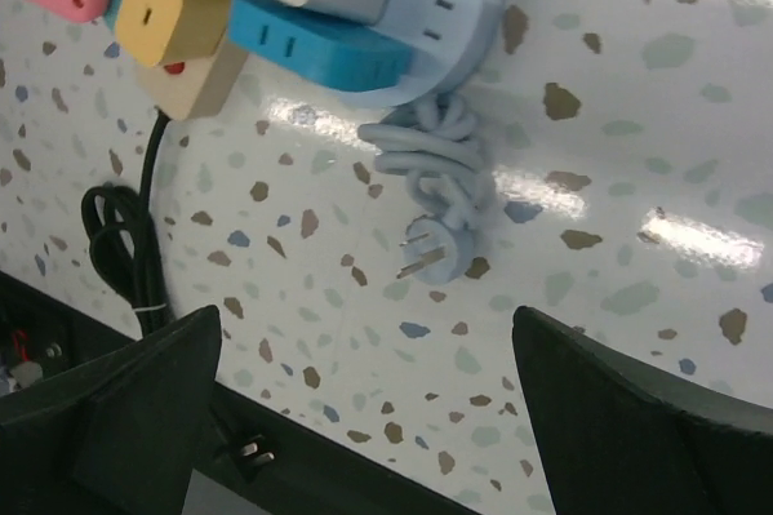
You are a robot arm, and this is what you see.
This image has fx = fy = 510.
<question>how far away is the yellow plug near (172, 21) from the gripper's fingertips in x, y and z? use inches and camera axes x right, y down, z forward, measuring from the fingertips.</question>
<answer>(-3.4, -4.8, 2.8)</answer>
